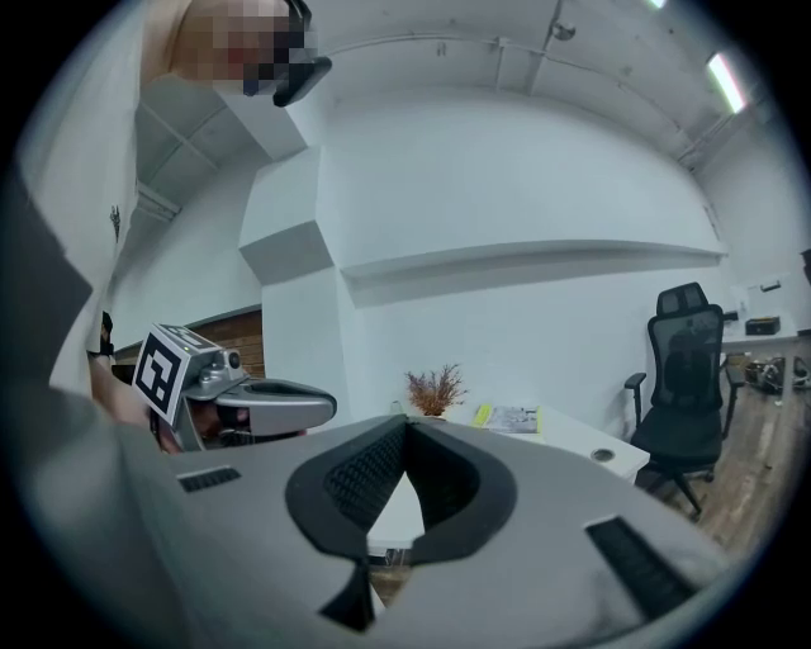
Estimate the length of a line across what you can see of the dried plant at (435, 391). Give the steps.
True span ≈ 20.3 cm
Endpoints: (409, 397), (460, 387)
Apparent span = √((460 − 409)² + (397 − 387)²) = 52 px
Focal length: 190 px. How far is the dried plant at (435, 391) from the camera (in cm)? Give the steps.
Distance from the camera = focal length × true span / apparent span = 190 × 20.3 / 52 = 74.2 cm
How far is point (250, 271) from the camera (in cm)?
84.1
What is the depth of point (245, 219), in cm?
65.7
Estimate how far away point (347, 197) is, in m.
0.793
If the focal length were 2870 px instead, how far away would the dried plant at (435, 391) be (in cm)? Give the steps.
Distance from the camera = focal length × true span / apparent span = 2870 × 20.3 / 52 = 1120.4 cm
